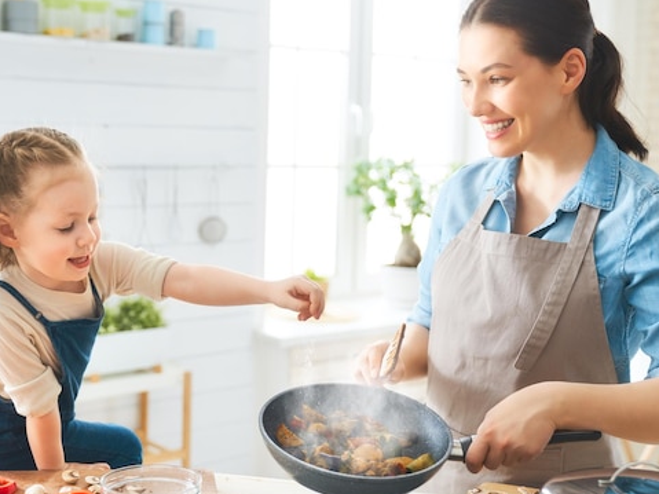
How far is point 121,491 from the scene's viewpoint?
1349 mm

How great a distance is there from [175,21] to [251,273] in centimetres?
107

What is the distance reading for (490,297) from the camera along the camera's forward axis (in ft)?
5.98

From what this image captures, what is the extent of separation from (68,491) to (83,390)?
1722 mm

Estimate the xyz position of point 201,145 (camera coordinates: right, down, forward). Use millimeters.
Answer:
(-512, -407, 3611)

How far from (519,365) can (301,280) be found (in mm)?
452

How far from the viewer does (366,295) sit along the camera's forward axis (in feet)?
15.0

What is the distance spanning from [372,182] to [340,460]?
2.81 m

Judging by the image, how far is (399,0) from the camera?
4.55 metres

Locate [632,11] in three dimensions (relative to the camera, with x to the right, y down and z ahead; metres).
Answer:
(1.75, -1.36, 5.33)

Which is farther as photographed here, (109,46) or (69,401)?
(109,46)

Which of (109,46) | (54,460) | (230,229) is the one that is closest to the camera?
(54,460)

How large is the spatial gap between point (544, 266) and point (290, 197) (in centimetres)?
257

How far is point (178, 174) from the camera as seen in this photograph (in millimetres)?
3537

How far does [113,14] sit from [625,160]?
2117 millimetres

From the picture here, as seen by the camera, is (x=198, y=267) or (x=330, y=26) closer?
(x=198, y=267)

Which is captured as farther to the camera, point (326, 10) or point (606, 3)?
point (606, 3)

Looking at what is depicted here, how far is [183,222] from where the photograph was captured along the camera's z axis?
3.58 metres

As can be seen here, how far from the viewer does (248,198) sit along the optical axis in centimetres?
379

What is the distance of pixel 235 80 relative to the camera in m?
3.68

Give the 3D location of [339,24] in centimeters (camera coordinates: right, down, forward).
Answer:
(5, -106, 433)

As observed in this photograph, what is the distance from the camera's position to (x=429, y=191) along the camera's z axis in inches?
167

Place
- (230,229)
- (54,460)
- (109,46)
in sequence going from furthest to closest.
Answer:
(230,229), (109,46), (54,460)
